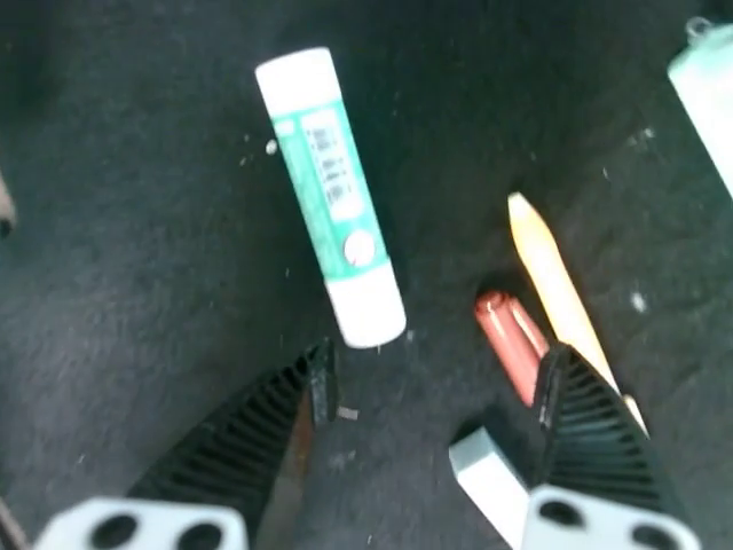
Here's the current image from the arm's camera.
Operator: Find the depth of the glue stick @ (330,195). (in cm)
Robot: 14.6 centimeters
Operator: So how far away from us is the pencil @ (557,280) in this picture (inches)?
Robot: 6.5 inches
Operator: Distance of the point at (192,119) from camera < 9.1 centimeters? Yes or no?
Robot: no
